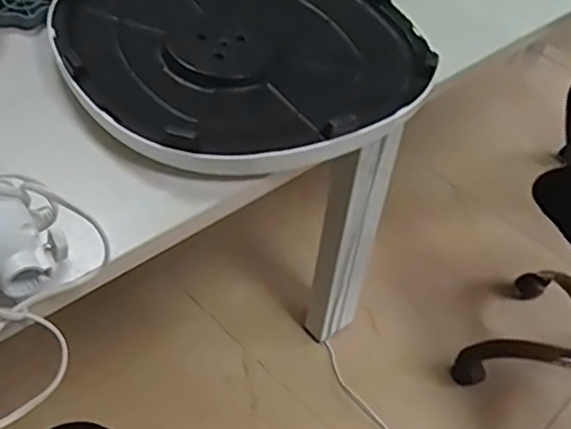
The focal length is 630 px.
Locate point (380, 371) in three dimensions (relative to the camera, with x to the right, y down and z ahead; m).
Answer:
(0.208, 0.353, 1.446)

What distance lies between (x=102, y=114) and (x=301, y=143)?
19.1cm

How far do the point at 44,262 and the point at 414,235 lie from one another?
1505 millimetres

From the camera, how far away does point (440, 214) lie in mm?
1859

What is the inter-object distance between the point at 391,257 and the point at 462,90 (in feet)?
2.168

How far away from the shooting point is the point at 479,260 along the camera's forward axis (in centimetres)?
181.1

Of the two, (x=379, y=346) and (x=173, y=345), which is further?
(x=379, y=346)

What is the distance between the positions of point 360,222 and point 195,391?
482 mm

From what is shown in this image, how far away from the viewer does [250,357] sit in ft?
4.480

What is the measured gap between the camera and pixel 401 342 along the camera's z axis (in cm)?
146.4

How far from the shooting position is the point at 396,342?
4.809ft

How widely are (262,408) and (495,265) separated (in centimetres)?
82.8

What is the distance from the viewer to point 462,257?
5.975 feet

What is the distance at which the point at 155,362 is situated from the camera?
4.205ft

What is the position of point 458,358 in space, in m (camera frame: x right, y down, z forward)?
(0.365, 0.313, 1.420)

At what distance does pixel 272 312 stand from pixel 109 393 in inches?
16.18

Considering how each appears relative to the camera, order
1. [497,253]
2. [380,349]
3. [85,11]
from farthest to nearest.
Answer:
[497,253], [380,349], [85,11]

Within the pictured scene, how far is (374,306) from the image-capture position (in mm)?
1488

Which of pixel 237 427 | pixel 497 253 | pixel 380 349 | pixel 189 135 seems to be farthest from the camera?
pixel 497 253

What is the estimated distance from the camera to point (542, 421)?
140.8 centimetres

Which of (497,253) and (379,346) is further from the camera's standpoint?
(497,253)

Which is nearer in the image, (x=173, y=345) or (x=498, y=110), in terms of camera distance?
(x=173, y=345)

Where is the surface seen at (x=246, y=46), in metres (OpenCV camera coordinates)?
(-0.047, -0.191, 0.733)
